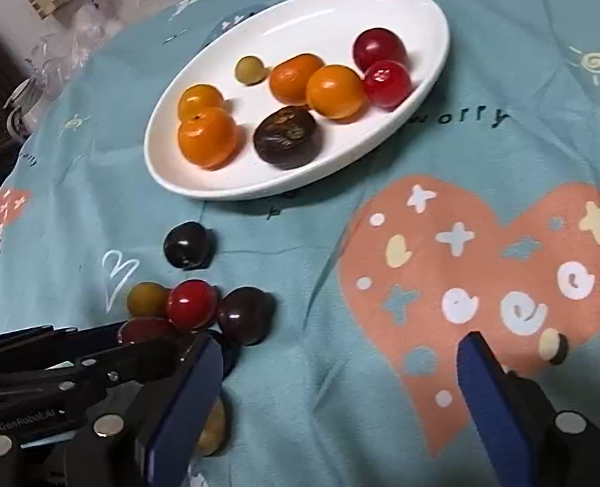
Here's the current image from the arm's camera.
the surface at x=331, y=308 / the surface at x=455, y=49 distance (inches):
8
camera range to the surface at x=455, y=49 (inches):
10
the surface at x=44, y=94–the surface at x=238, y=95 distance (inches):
36
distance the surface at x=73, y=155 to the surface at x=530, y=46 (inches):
19
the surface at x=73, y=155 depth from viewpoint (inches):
18
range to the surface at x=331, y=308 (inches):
8
